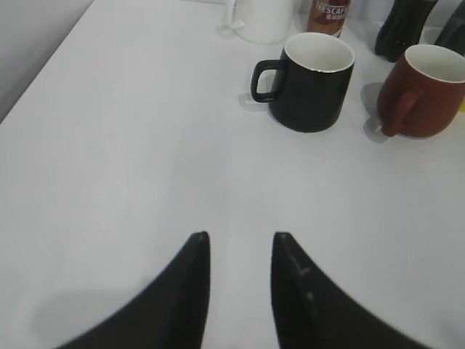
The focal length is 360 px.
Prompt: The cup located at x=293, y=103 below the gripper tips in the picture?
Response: No.

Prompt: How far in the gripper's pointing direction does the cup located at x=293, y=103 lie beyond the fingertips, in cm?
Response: 31.1 centimetres.

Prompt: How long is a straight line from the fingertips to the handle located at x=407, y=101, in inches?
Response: 13.5 inches.

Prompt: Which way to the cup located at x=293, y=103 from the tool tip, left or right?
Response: Right.

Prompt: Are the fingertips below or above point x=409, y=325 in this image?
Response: Above.

